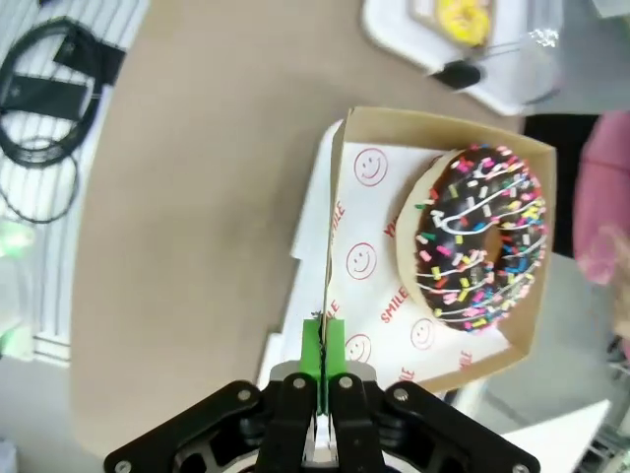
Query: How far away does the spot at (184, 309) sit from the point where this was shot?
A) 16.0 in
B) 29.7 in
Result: A
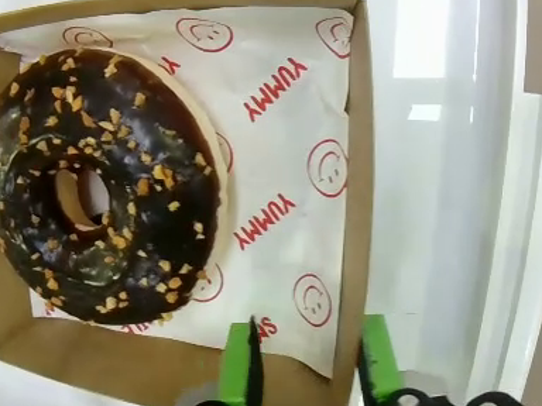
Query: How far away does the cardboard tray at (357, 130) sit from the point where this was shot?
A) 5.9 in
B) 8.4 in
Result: A
